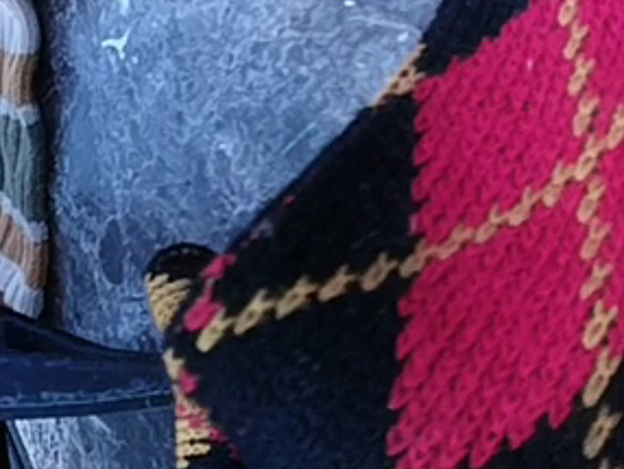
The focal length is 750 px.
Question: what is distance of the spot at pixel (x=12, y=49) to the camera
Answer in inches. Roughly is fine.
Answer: 9

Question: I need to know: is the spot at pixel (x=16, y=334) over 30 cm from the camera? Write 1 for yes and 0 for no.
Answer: 0

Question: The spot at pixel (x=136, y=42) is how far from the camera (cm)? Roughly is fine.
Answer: 16

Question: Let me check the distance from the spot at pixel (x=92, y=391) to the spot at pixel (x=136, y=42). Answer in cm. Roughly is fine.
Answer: 8

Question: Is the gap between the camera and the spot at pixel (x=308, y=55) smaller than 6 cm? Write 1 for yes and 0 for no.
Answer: 0

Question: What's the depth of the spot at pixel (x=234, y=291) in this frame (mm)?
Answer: 67

